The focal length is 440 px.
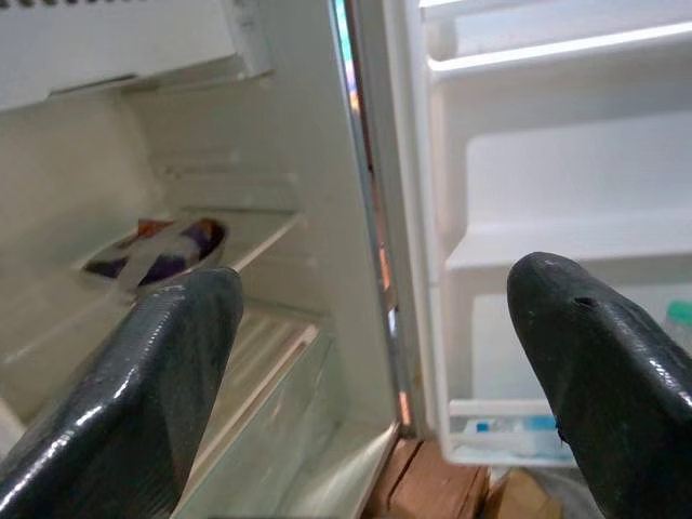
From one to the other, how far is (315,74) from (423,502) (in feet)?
2.140

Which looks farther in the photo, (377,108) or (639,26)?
(377,108)

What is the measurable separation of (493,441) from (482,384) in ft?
0.293

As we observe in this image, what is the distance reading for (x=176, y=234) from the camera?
0.491 meters

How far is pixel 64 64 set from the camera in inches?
12.77

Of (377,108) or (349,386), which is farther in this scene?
(349,386)

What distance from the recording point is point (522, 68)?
41.8 cm

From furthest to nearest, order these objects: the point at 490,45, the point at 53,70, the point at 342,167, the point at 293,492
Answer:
the point at 293,492
the point at 342,167
the point at 490,45
the point at 53,70

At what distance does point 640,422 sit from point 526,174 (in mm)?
457

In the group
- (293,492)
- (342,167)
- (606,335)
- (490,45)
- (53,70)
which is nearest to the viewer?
(606,335)

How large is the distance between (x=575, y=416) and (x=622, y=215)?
47.9 centimetres

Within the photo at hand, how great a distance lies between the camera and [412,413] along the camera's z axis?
73.3cm

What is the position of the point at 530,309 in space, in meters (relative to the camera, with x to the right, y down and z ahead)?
(0.038, 0.011, 0.092)

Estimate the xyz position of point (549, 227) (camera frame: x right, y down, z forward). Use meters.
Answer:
(0.225, -0.034, 0.492)

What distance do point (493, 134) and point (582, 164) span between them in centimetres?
9.8

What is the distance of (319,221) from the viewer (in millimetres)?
590

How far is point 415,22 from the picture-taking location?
1.144ft

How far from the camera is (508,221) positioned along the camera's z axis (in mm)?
506

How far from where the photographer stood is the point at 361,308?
0.641 m

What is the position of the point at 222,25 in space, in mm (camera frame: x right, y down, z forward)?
(-124, -227, 428)

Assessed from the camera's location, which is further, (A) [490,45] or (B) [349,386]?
(B) [349,386]

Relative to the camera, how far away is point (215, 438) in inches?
19.16

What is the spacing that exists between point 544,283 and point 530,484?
0.921 meters
